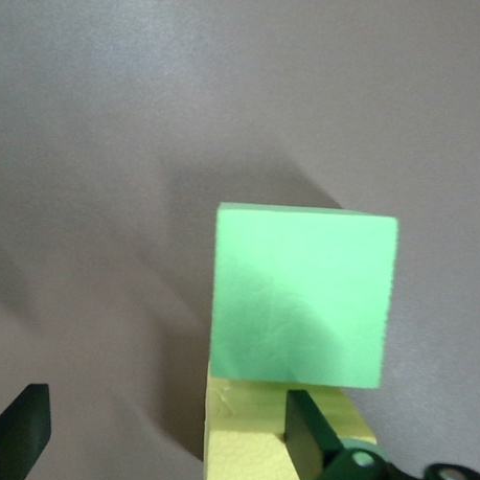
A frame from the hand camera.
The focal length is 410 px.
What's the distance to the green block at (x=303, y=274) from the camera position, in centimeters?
about 13.4 cm
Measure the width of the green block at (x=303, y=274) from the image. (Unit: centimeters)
about 5.8 cm
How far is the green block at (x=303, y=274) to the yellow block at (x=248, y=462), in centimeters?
about 6.8 cm
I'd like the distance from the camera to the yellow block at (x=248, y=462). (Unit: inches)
about 5.5 in
